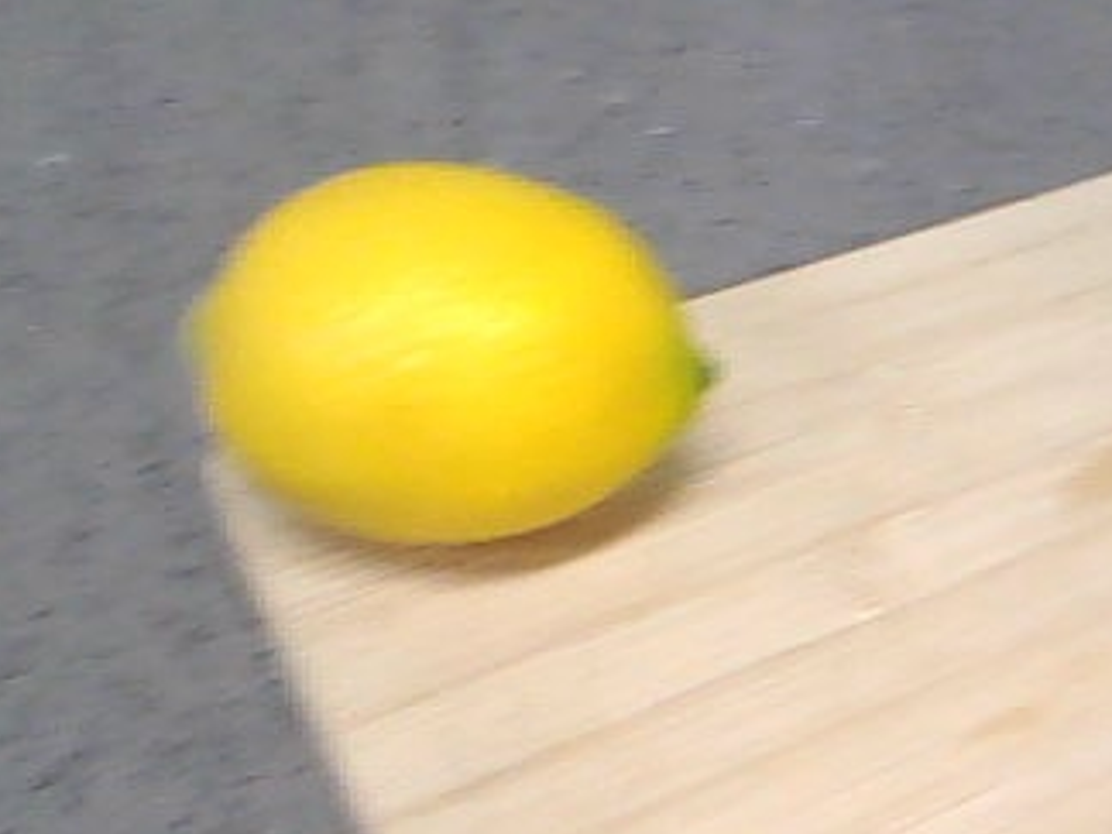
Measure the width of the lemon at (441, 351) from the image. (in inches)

3.1 in

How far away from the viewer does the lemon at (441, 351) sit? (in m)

0.278 m

